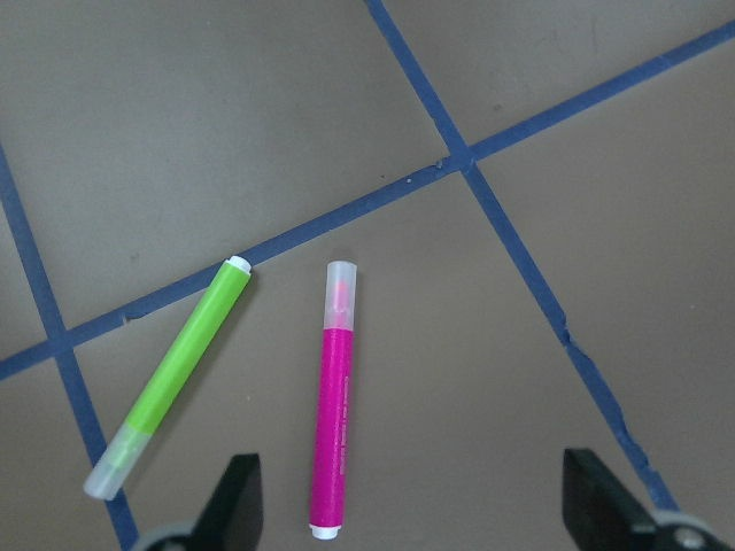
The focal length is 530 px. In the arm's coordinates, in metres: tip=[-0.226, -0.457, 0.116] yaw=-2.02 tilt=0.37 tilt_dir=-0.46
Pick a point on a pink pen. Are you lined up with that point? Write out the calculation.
Pink pen: pixel (330, 442)
Going straight down, the gripper lands at: (395, 447)
Gap right in the picture ≈ -0.032 m
Gap up in the picture ≈ 0.004 m
Picture right, in the arm's axes = (cos(yaw), sin(yaw)) = (cos(-2.02), sin(-2.02)) = (-0.434, -0.901)
Picture up, in the arm's axes = (-sin(yaw), cos(yaw)) = (0.901, -0.434)
Move = gap right · picture right + gap up · picture up = -0.032 · (-0.434, -0.901) + 0.004 · (0.901, -0.434) = (0.017, 0.027) m
Goal = tip + move = (-0.226, -0.457) + (0.017, 0.027) = (-0.209, -0.430) m
Length of the move = √(0.017² + 0.027²) = 0.032 m
Lined up (within 0.02 m)? 0.032 ≥ 0.02, so no
